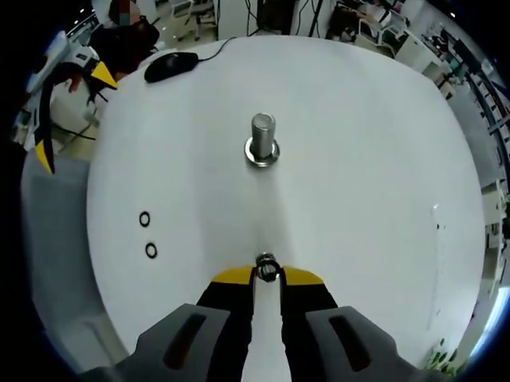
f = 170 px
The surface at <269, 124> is 67 millimetres above the table.
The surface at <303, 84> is 0 millimetres above the table.
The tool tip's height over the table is 36 millimetres.
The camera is 171 millimetres above the table.
